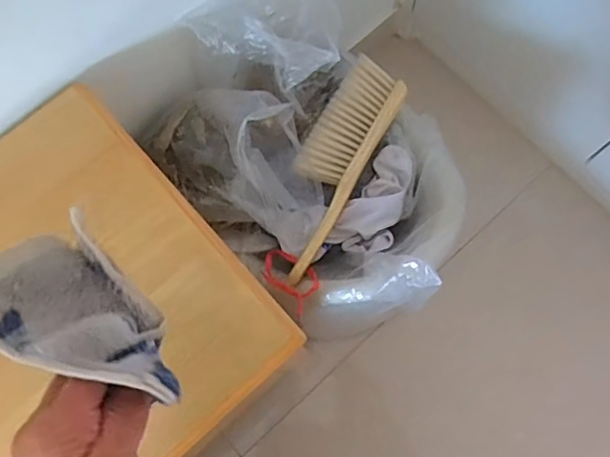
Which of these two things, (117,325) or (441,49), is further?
(441,49)

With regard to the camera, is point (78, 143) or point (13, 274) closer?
point (13, 274)

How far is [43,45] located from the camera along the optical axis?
37.30 inches

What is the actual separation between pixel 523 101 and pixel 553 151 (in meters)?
0.117

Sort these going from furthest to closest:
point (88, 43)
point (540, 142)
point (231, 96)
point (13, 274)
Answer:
point (540, 142) → point (88, 43) → point (231, 96) → point (13, 274)

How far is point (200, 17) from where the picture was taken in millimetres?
701

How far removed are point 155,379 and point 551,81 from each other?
0.890 metres

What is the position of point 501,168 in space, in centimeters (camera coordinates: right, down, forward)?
(42.3, -13.0, 119.9)

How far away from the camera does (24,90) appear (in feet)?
3.111

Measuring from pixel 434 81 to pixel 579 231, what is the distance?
1.427ft

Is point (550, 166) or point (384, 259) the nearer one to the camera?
point (384, 259)

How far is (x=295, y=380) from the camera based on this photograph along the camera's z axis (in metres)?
1.017

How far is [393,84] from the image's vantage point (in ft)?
2.593

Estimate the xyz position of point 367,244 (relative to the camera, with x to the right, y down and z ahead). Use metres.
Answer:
(0.083, 0.022, 0.749)

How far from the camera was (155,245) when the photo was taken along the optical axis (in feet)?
1.900

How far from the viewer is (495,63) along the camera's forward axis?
3.410 ft

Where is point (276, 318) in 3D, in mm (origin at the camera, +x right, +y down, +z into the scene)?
(-28, 89, 563)

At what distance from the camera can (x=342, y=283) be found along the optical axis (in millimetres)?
695

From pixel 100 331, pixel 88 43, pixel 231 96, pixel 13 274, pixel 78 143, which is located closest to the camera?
pixel 100 331

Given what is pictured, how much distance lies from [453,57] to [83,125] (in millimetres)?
763

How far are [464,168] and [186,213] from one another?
839 mm

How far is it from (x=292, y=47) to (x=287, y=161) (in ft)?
0.527

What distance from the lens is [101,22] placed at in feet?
3.138
